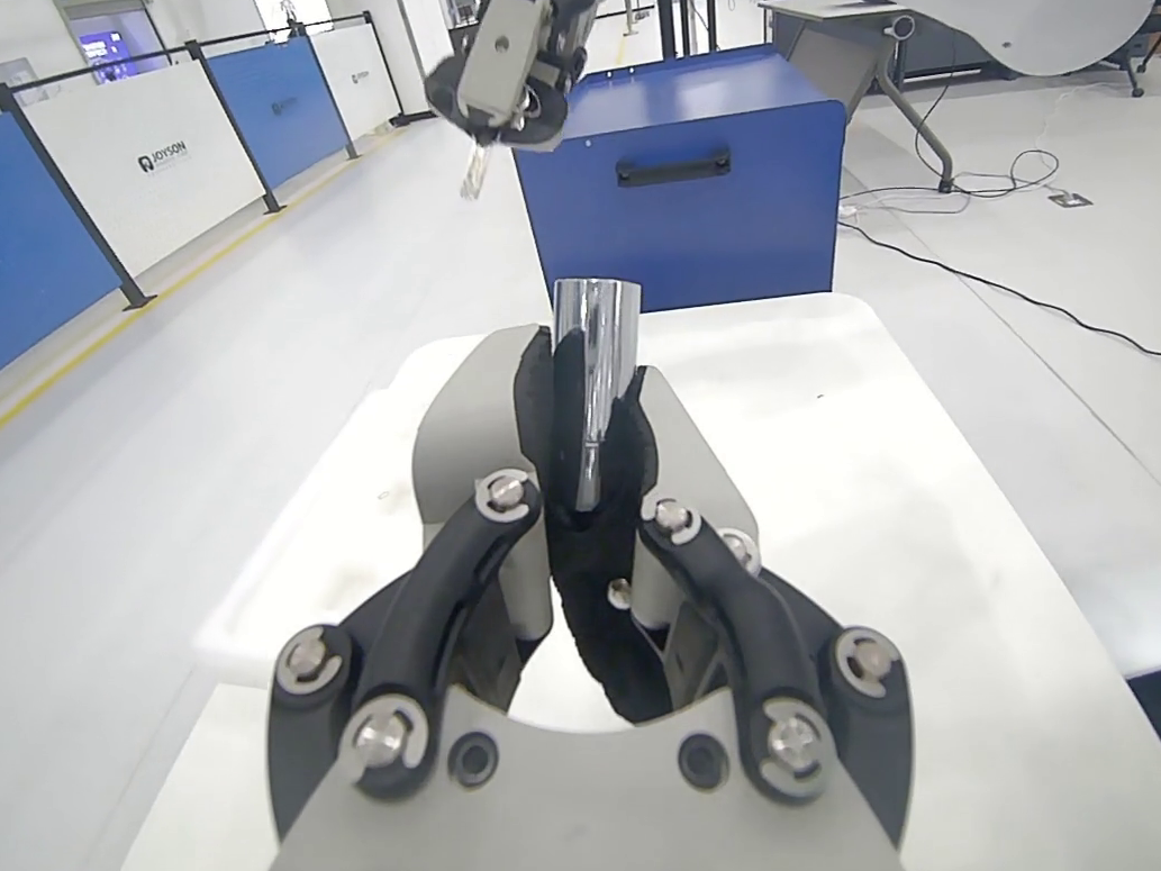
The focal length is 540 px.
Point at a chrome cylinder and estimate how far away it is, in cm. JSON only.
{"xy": [595, 311], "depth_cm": 11.6}
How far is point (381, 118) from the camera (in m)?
5.454
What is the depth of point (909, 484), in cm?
42.5
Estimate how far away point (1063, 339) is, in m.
1.452
